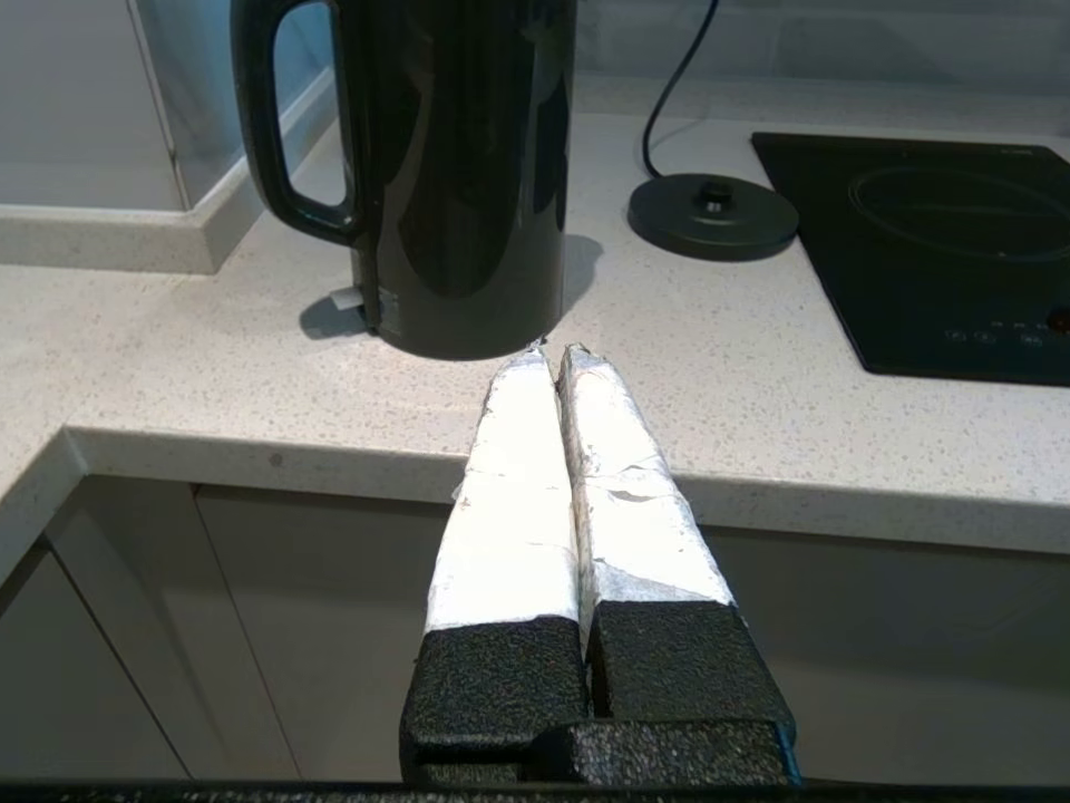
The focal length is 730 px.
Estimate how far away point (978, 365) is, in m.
0.447
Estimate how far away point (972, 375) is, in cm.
44.1
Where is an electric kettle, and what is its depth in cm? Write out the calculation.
Pixel: (456, 166)
Opposite edges: (253, 180), (567, 180)
Apparent size = 567 - 253 = 314 px
Physical size ≈ 16.7 cm
Distance = focal length * physical size / apparent size = 730 * 16.7 / 314 = 38.8 cm
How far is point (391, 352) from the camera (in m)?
0.464
